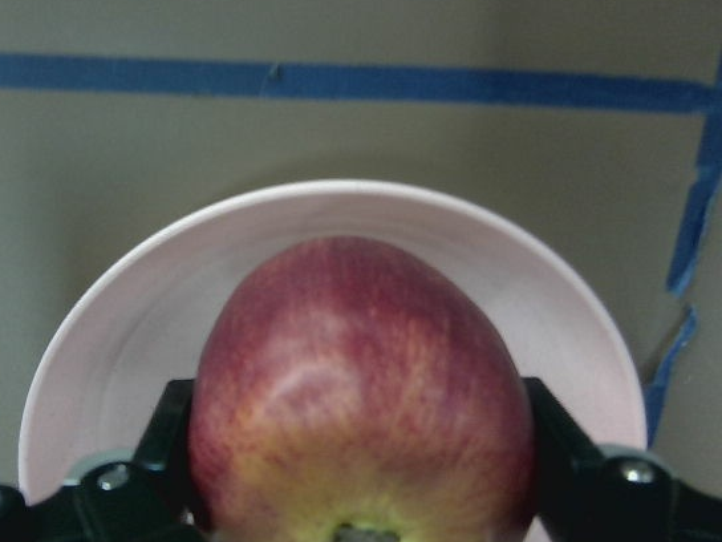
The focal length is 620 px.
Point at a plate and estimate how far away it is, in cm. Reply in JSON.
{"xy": [133, 335], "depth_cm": 19.4}
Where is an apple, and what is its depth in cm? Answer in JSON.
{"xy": [360, 429], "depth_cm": 10.2}
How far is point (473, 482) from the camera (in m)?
0.10
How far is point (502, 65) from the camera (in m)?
0.18
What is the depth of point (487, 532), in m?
0.11
